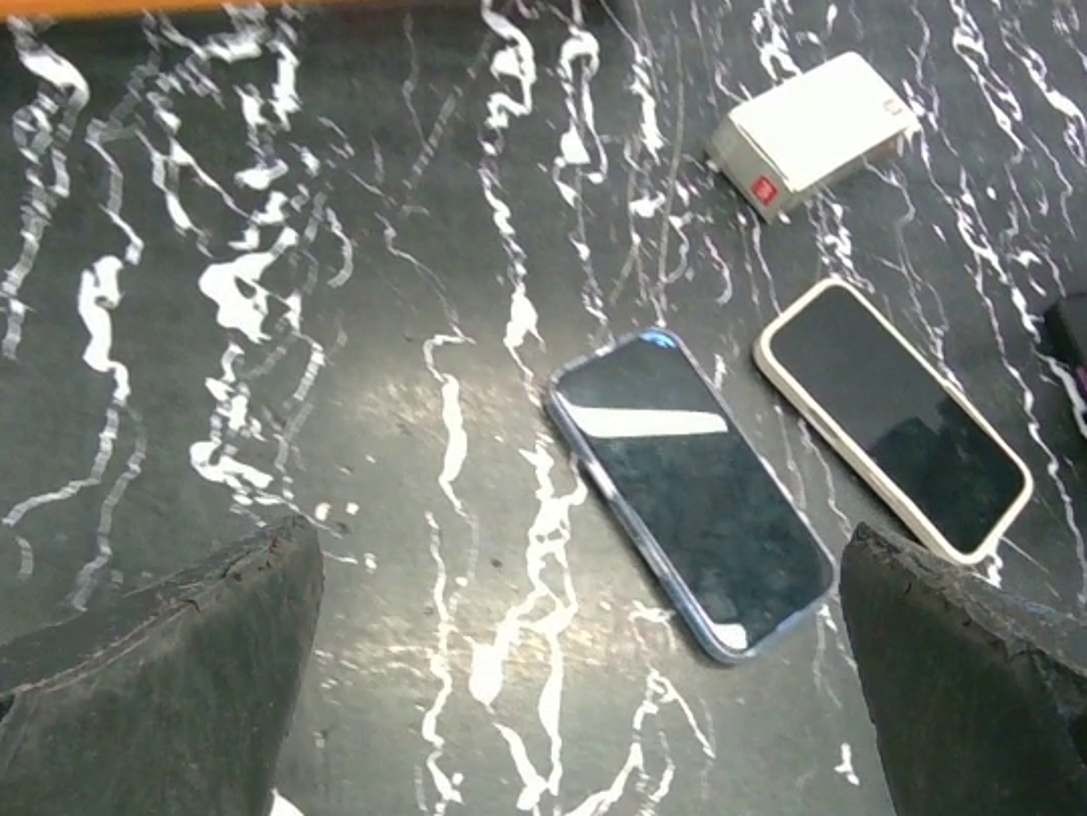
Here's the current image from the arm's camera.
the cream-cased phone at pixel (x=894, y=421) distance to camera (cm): 43
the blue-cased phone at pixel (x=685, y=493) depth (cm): 39
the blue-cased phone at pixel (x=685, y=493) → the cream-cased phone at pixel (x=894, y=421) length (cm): 12
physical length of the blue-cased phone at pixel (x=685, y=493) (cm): 15
